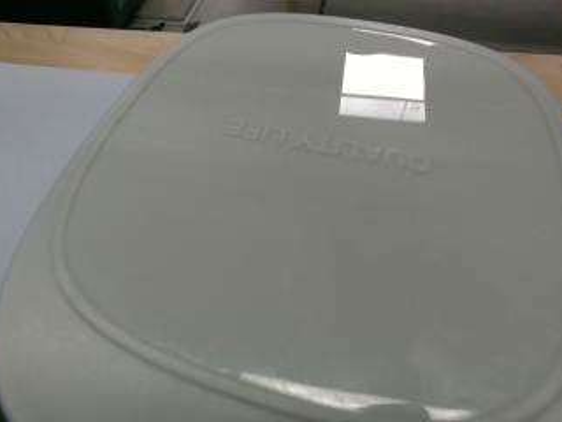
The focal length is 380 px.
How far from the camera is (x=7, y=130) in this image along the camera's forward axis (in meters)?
0.227

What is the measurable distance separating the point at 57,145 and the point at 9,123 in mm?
42

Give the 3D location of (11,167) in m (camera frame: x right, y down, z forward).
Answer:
(-0.152, -0.024, 0.210)

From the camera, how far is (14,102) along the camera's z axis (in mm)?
242

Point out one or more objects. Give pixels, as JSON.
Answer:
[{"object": "white lidded container", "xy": [313, 229]}]

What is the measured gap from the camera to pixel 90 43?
0.318m

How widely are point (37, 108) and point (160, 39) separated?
0.125 metres

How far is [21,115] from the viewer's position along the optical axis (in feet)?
0.771

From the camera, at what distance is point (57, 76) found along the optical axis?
0.257 metres

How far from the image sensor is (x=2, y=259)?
0.176 m

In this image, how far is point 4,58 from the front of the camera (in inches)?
11.96

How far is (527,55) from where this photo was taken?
0.973 feet

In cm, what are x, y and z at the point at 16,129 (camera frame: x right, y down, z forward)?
(-16.2, -5.0, 22.8)
